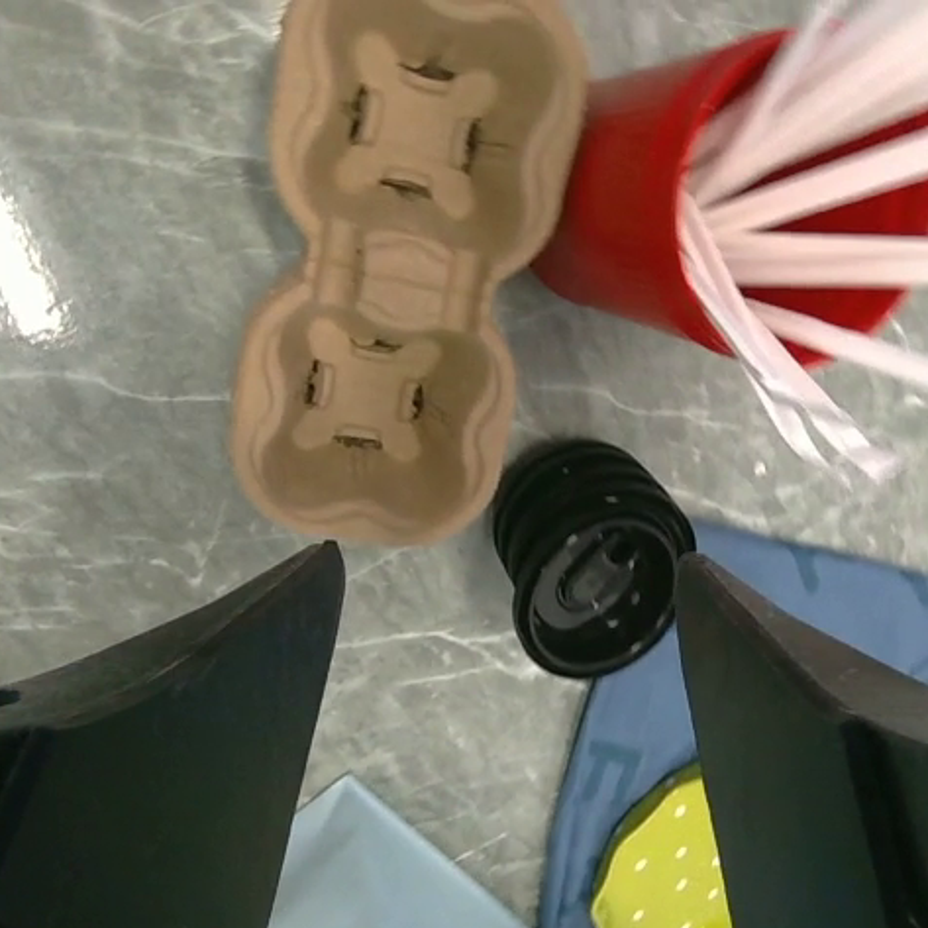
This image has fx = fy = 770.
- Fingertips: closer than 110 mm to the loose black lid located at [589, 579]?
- nope
